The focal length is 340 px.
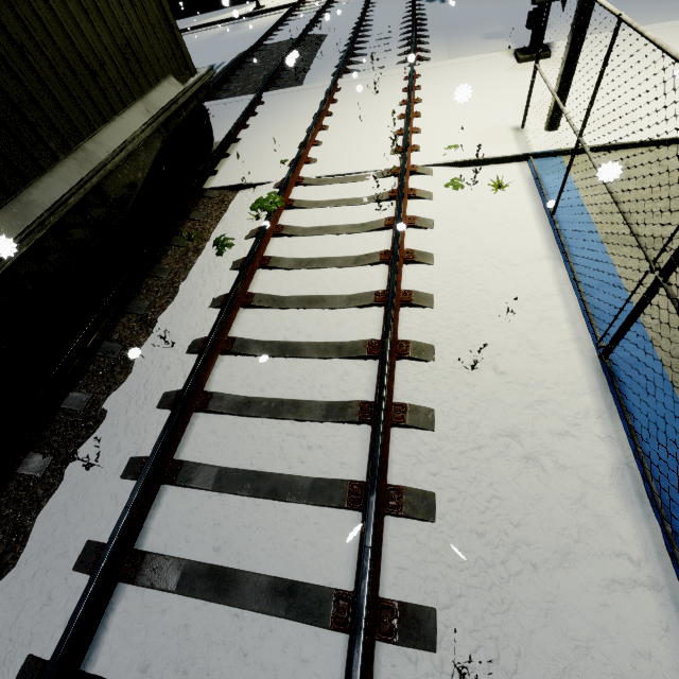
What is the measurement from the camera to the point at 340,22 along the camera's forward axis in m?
15.0

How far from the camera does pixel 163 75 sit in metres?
6.12

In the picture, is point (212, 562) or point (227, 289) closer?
point (212, 562)

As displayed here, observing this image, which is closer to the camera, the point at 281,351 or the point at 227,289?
the point at 281,351

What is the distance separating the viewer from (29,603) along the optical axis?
2.88m

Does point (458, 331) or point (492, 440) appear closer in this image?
point (492, 440)

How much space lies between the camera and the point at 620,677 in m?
2.08

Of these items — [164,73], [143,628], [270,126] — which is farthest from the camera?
[270,126]

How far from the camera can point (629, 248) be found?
13.5ft

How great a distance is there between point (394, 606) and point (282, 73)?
46.6ft

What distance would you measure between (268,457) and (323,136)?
23.1ft

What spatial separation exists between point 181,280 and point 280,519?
13.3 feet

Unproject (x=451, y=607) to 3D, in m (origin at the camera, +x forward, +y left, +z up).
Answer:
(2.38, -0.78, -1.88)

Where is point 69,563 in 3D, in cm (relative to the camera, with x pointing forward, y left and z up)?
(300, 238, -198)

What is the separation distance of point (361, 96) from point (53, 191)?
7389 millimetres

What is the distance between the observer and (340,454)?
314 centimetres

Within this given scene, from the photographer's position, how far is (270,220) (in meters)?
5.48

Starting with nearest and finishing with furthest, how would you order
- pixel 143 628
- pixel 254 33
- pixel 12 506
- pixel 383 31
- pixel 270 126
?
pixel 143 628, pixel 12 506, pixel 270 126, pixel 383 31, pixel 254 33

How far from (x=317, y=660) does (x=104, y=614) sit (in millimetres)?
1767

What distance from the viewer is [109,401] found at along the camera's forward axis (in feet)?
13.6

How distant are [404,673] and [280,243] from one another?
504cm

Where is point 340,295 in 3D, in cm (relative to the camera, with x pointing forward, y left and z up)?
(439, -1, 57)

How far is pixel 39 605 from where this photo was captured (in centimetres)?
286
